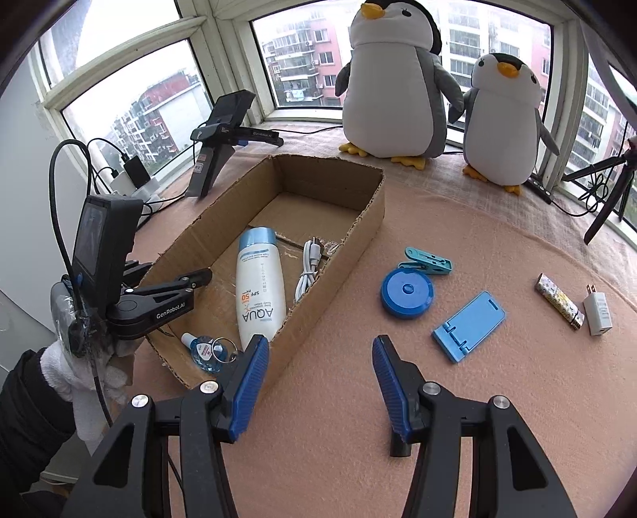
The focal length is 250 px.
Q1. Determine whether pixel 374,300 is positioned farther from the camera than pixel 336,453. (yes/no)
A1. Yes.

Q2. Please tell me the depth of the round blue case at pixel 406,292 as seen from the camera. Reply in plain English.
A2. I'd estimate 0.212m.

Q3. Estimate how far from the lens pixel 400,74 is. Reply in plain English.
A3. Its depth is about 0.242m.

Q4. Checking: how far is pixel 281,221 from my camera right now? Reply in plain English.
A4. 0.302m or so.

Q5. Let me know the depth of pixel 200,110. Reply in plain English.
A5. Its depth is about 0.487m.

